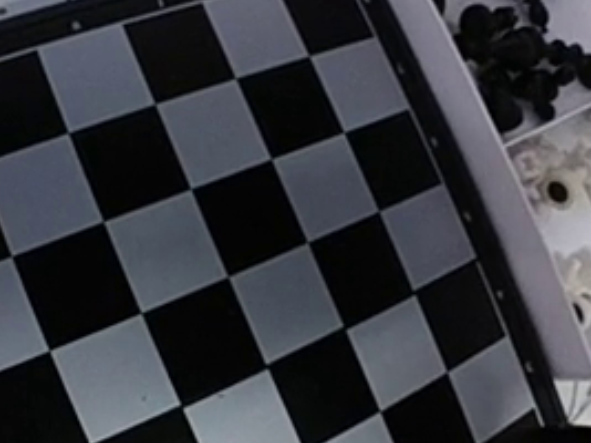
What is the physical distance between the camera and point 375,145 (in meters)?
0.28

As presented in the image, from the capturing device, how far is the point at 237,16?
269mm

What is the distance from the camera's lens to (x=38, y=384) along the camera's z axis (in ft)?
0.71

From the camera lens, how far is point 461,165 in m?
0.29

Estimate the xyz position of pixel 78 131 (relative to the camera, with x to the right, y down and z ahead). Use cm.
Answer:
(-7.1, -2.9, 23.8)

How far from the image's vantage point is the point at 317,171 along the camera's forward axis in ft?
0.88

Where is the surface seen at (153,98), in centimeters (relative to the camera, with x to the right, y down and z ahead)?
(-4.8, -4.2, 25.0)

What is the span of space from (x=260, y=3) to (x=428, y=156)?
87mm

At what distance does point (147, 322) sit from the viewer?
235mm

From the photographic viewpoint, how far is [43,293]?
0.22 meters

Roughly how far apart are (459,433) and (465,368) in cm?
2.4

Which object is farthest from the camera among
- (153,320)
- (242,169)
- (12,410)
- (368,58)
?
(368,58)

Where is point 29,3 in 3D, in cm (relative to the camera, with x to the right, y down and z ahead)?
(-9.7, -8.0, 25.7)

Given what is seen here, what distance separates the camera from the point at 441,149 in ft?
0.96

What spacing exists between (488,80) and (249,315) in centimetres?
15.3

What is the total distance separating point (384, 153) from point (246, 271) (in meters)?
0.07

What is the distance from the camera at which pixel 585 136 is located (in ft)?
1.13

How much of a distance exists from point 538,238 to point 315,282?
0.289ft

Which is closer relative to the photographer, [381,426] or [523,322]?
[381,426]

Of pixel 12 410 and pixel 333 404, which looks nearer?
pixel 12 410

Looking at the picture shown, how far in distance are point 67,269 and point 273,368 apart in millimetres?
75

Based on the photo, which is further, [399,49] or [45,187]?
[399,49]

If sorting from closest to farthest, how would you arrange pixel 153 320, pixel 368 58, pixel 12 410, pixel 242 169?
pixel 12 410
pixel 153 320
pixel 242 169
pixel 368 58
